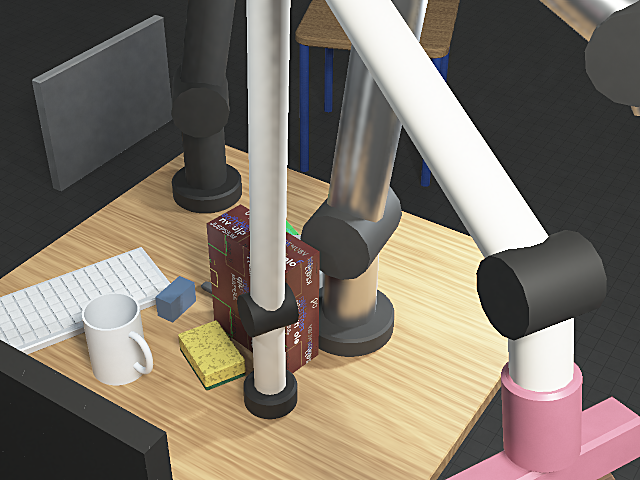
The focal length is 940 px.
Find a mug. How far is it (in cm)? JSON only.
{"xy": [116, 345], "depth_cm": 126.2}
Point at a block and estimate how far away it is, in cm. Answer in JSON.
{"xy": [175, 299], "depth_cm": 139.3}
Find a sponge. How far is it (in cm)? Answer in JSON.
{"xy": [212, 355], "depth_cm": 130.9}
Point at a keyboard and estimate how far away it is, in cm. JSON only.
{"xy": [67, 295], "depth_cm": 143.0}
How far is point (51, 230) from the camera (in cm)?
269.8
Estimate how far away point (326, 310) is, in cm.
135.8
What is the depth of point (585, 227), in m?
2.731
